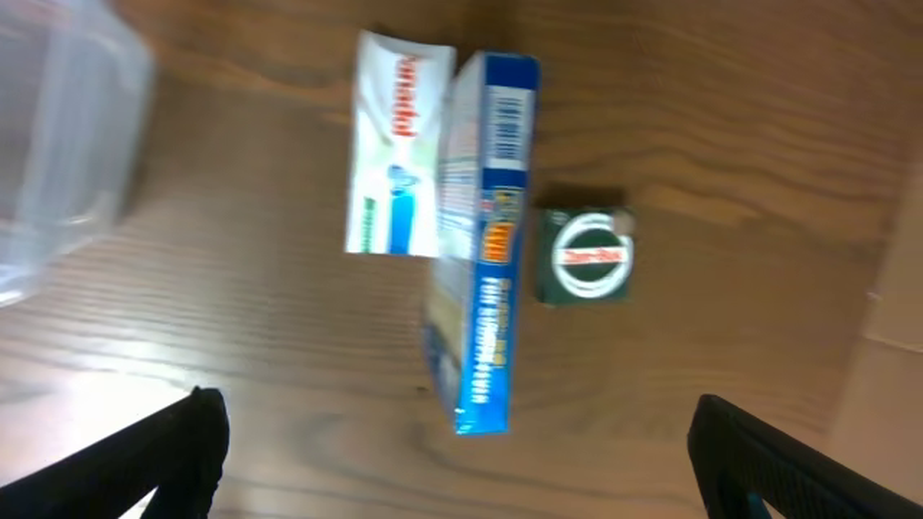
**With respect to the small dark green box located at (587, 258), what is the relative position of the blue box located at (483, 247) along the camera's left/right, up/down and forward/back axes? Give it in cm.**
left: 7.3, up: 0.5, back: 10.3

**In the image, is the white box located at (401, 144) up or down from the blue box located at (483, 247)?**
up

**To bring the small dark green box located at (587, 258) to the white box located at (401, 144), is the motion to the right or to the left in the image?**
left

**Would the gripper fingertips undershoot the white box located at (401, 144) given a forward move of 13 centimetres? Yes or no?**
yes

